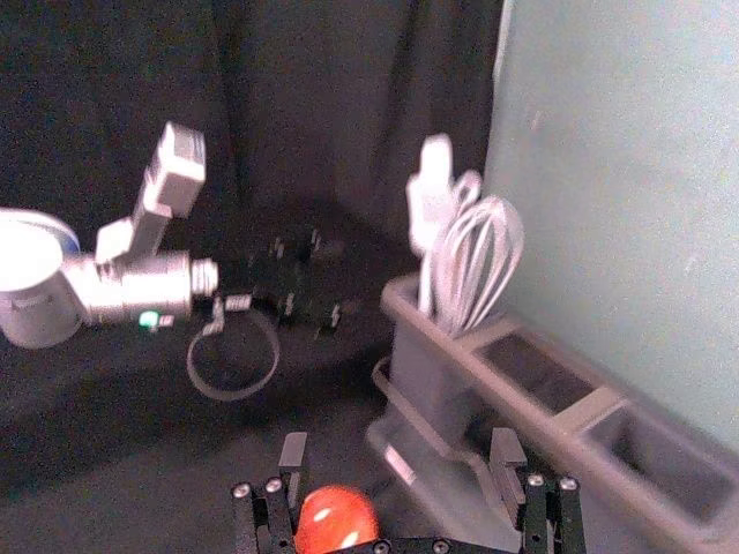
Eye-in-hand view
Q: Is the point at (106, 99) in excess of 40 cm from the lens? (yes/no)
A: yes
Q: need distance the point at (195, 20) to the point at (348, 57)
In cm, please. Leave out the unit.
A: 25.0
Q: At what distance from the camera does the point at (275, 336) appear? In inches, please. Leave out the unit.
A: 20.7
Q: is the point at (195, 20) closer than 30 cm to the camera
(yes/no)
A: no
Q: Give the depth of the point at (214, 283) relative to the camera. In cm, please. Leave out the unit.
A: 39.7
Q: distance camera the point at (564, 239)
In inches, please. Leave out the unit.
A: 33.1
